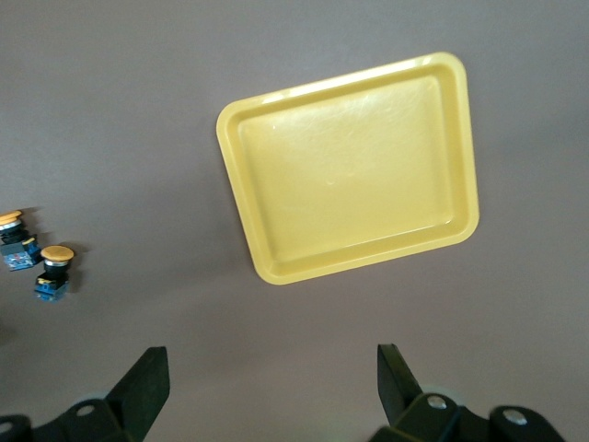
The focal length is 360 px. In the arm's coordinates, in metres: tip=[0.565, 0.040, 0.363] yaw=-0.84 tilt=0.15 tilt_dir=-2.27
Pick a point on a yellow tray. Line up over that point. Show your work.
Yellow tray: at (354, 166)
Going straight down, the gripper lands at: (281, 198)
Gap right in the image ≈ 0.107 m
Gap up in the image ≈ 0.044 m
Image right, in the arm's axes = (cos(yaw), sin(yaw)) = (cos(-0.84), sin(-0.84)) = (0.667, -0.745)
Image up, in the arm's axes = (-sin(yaw), cos(yaw)) = (0.745, 0.667)
Move = gap right × image right + gap up × image up = 0.107 × (0.667, -0.745) + 0.044 × (0.745, 0.667) = (0.104, -0.050) m
Target = tip + move = (0.565, 0.040) + (0.104, -0.050) = (0.669, -0.010) m
Length of the move = √(0.104² + (-0.050)²) = 0.115 m
Lined up before the move (within 0.02 m)? 0.115 ≥ 0.02, so no
